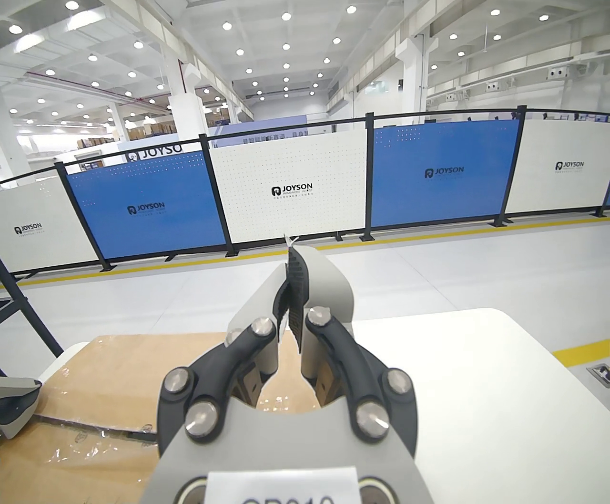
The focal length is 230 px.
Q: the depth at the spot at (176, 73)? Use metres. A rough figure will do.
A: 4.3 m
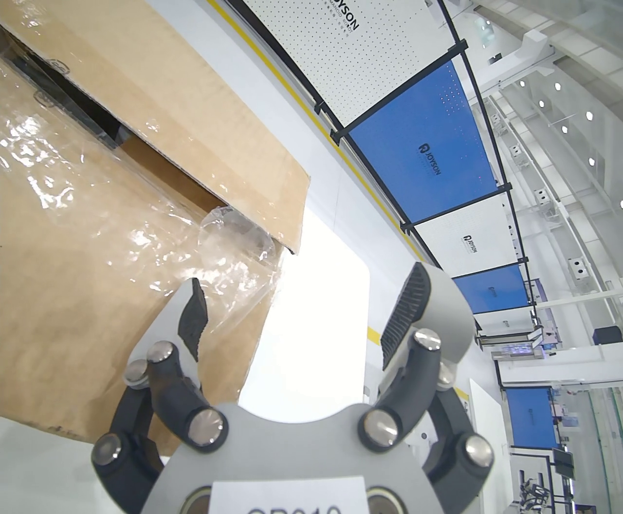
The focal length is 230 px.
Q: the depth at the spot at (329, 337)? Use metres. A rough figure will do.
A: 0.5 m
